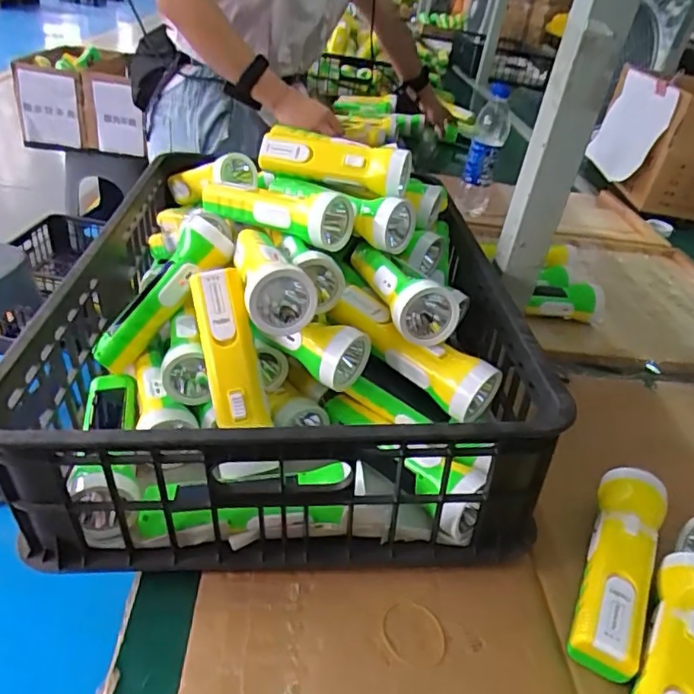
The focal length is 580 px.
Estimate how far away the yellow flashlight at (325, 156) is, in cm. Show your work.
Endpoints: (260, 149), (410, 176)
Actual span ≈ 16.9 cm
Apparent span = √((410 − 260)² + (176 − 149)²) = 152 px
Depth = focal length × actual span / apparent span = 580 × 16.9 / 152 = 64.5 cm
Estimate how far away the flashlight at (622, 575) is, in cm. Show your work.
Endpoints: (636, 467), (599, 676)
Actual span ≈ 16.0 cm
Apparent span = √((636 − 599)² + (676 − 467)²) = 212 px
Depth = focal length × actual span / apparent span = 580 × 16.0 / 212 = 43.8 cm
